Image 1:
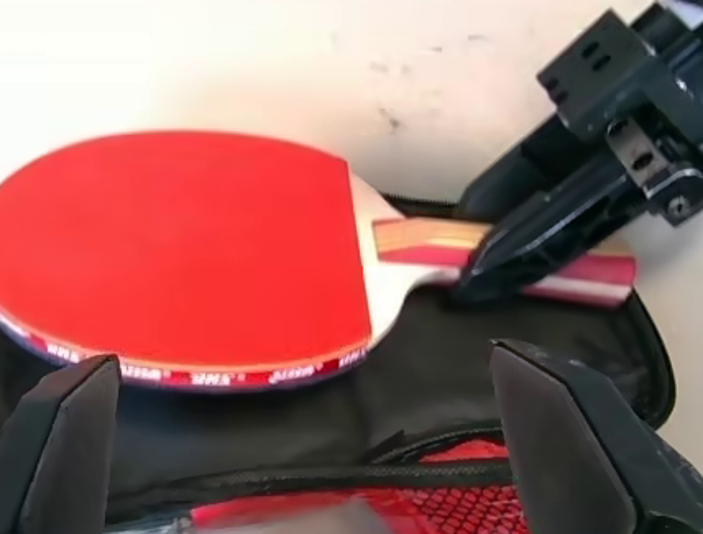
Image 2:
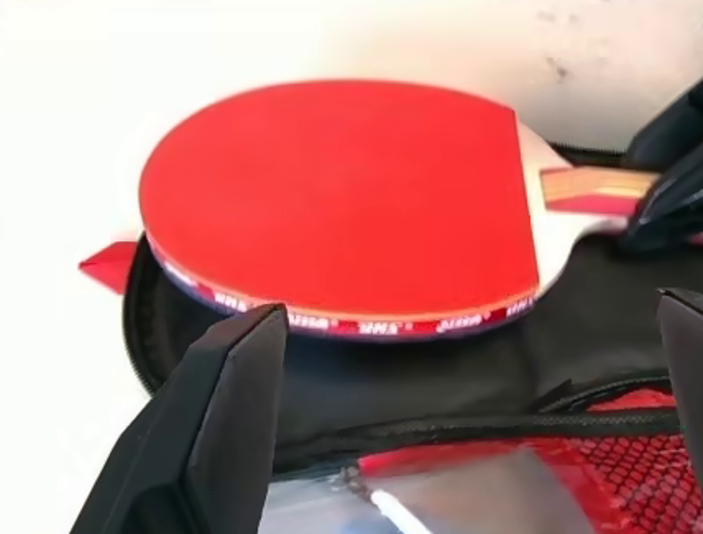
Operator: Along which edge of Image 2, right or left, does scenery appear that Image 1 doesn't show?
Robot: left
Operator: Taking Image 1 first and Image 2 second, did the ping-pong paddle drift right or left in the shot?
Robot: right
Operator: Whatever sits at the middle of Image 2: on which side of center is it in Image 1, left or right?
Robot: left
